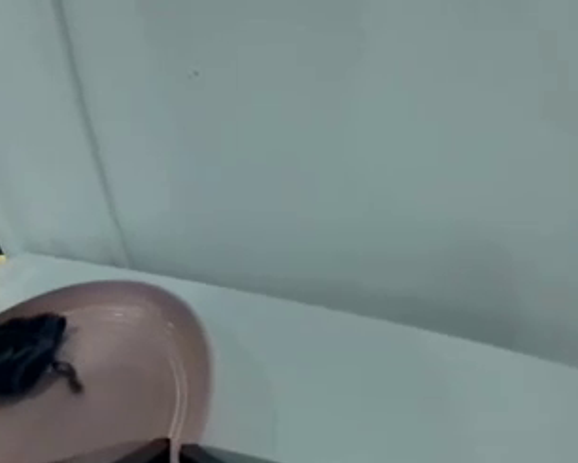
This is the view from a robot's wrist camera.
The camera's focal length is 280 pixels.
What depth does the camera see the spot at (318, 184) at? Tell me briefly.
=> Roughly 30.9 cm.
Can you tell how far the spot at (55, 135) is from the camera? Tell me briefly.
=> 33.1 cm, roughly.
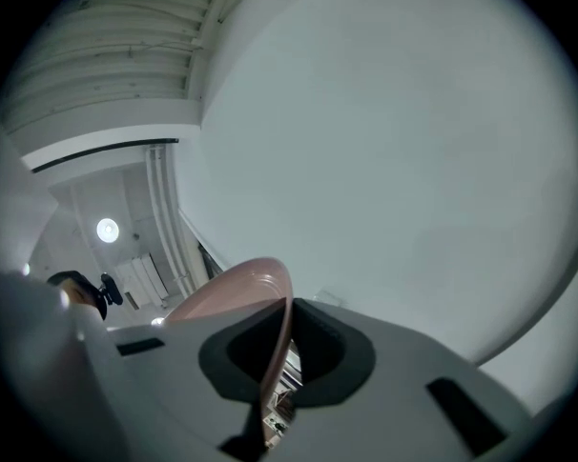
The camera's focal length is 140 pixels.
What depth does the camera see the spot at (340, 143) at? Tell me briefly.
=> Roughly 31.1 cm.
Can you tell how far the spot at (265, 173) is from the camera? Tell me briefly.
=> 52.6 cm, roughly.
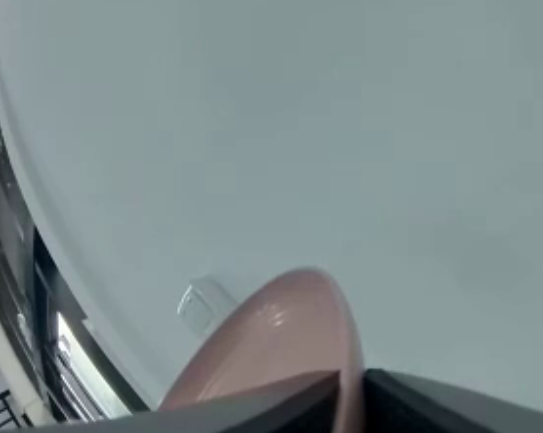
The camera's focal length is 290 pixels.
What depth does the camera see the spot at (385, 289) at? Tell me briefly.
=> Roughly 34.3 cm.
Can you tell how far the spot at (163, 274) is from the camera? Tell me briefly.
=> 57.5 cm, roughly.
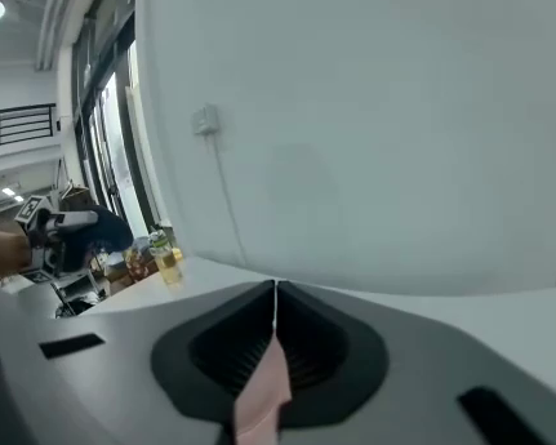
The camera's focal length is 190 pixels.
What depth does the camera see the spot at (270, 237) at? Tell me briefly.
=> Roughly 61.6 cm.
Can you tell how far the spot at (190, 72) is from the camera? Tell me briefly.
=> 52.3 cm, roughly.
